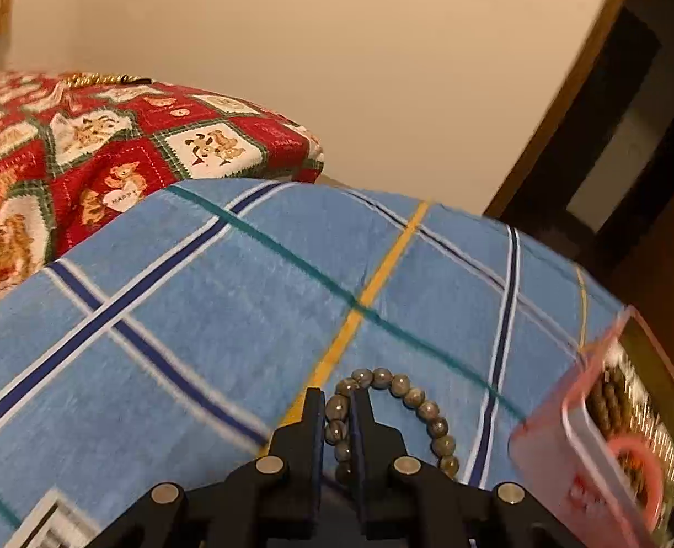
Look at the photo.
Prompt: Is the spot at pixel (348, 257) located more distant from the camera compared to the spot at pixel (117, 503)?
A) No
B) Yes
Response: B

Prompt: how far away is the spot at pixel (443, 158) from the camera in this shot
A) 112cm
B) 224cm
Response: A

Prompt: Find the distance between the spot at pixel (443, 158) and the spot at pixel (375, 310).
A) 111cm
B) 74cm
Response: A

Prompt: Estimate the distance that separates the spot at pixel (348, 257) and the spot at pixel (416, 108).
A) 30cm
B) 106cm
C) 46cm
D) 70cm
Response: B

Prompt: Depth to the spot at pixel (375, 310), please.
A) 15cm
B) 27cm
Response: A

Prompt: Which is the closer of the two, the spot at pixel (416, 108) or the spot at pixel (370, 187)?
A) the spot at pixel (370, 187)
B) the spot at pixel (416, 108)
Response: B

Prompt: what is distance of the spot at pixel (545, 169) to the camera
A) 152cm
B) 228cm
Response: B

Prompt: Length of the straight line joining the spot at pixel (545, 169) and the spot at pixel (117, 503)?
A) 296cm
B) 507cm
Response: A

